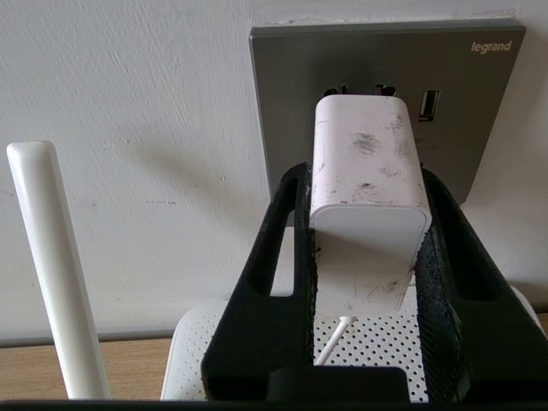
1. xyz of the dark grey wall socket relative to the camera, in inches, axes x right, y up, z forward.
(1.4, 1.7, 5.2)
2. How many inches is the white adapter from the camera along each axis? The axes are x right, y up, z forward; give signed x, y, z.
(0.4, 0.0, 3.8)
